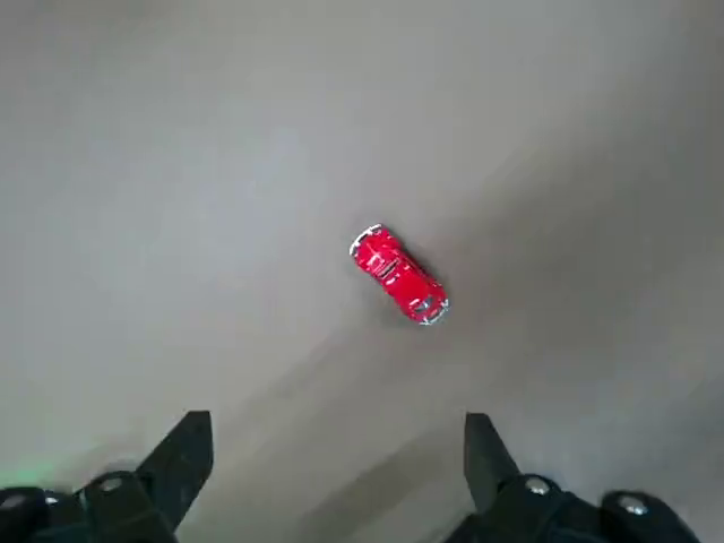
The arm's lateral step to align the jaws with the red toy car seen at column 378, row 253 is 1.8 cm to the right.
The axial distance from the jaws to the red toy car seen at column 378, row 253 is 28.1 cm.
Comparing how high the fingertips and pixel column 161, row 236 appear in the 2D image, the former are lower.
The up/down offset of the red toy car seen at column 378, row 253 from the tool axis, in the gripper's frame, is 3.9 cm up.
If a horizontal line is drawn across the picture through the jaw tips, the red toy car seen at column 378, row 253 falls above it.
